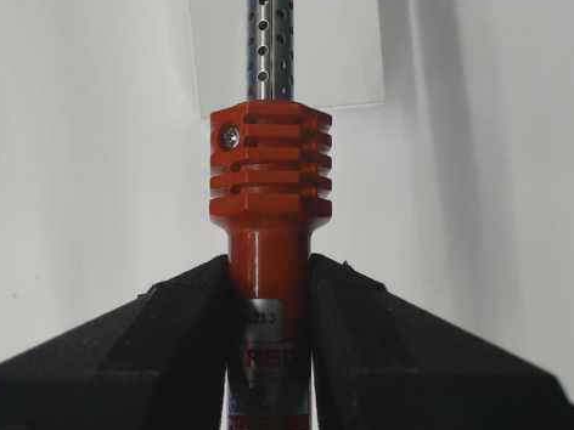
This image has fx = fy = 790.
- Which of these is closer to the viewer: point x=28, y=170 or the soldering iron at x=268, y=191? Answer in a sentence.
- For point x=28, y=170 versus the soldering iron at x=268, y=191, closer to the camera is the soldering iron at x=268, y=191.
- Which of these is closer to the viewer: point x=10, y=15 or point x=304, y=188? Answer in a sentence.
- For point x=10, y=15 versus point x=304, y=188, closer to the camera is point x=304, y=188.
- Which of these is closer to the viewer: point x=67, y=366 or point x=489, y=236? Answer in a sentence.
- For point x=67, y=366 versus point x=489, y=236, closer to the camera is point x=67, y=366.
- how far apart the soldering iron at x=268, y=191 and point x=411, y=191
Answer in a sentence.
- Measured in 3D, the distance from the soldering iron at x=268, y=191 to point x=411, y=191 is 0.114 m.
